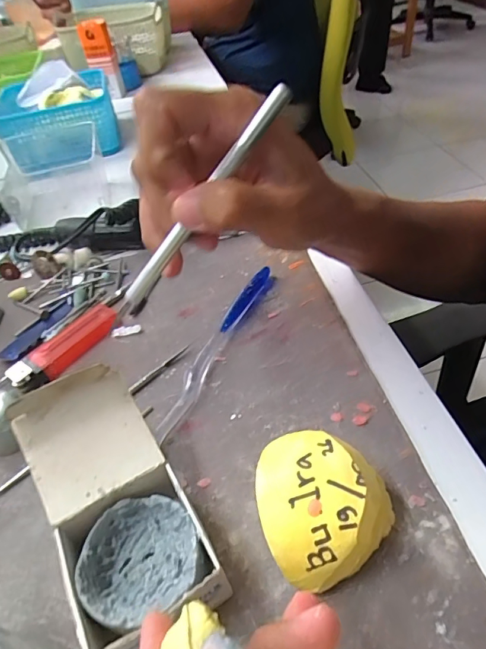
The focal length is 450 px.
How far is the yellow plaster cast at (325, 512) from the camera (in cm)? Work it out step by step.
Edges: (321, 430), (321, 594)
True span across the view ≈ 7.4 cm
Span in pixels = 594 - 430 = 164 px
Depth = focal length × true span / span in pixels = 450 × 7.4 / 164 = 20.3 cm
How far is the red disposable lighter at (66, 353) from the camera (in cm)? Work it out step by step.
Edges: (13, 387), (115, 312)
True span across the view ≈ 8.6 cm
Span in pixels = √((115 - 13)² + (387 - 312)²) = 127 px
Depth = focal length × true span / span in pixels = 450 × 8.6 / 127 = 30.5 cm
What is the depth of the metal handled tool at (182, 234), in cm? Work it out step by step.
Edges: (285, 85), (126, 312)
True span across the view ≈ 12.5 cm
Span in pixels = √((285 - 126)² + (312 - 85)²) = 277 px
Depth = focal length × true span / span in pixels = 450 × 12.5 / 277 = 20.3 cm
